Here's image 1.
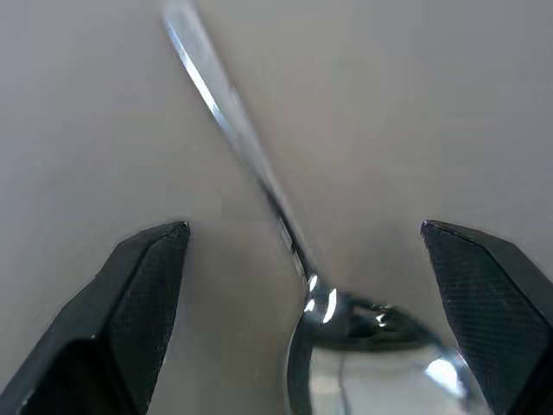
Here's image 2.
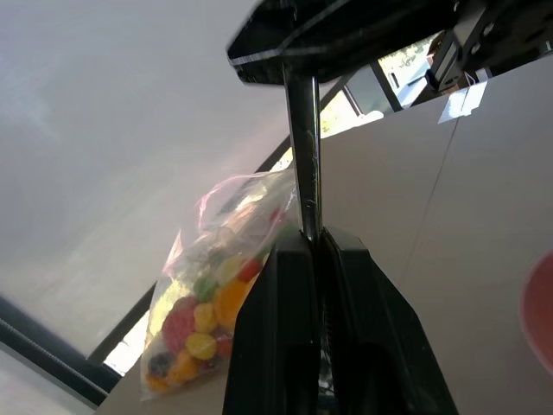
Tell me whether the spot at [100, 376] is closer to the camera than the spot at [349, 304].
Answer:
no
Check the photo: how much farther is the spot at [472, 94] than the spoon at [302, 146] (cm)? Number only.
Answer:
44
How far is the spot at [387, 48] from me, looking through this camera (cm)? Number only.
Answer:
8
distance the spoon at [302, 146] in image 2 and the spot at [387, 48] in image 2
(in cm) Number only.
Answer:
3
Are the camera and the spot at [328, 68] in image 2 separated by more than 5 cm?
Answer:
yes
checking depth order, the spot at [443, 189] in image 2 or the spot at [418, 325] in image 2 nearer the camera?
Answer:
spot at [418, 325] in image 2
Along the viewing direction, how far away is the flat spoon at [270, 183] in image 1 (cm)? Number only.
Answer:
11
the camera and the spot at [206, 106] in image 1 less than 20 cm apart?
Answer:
yes
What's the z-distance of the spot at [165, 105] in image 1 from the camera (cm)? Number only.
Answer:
11
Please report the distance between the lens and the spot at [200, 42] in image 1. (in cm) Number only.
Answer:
12
